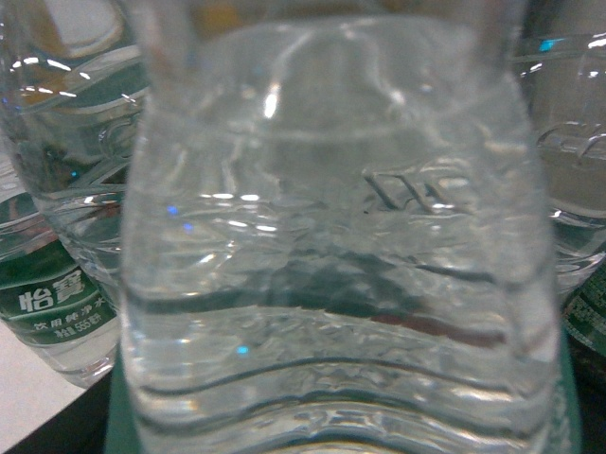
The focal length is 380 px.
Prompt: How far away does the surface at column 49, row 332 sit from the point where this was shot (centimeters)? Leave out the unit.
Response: 16.5

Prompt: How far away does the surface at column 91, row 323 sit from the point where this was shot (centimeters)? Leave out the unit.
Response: 17.2

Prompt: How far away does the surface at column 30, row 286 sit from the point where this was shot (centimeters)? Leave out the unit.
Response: 14.6

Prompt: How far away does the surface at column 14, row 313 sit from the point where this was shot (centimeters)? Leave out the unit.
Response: 15.4

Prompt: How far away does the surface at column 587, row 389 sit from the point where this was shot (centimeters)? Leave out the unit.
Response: 6.6

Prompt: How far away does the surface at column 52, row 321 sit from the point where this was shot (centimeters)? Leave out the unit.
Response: 16.0

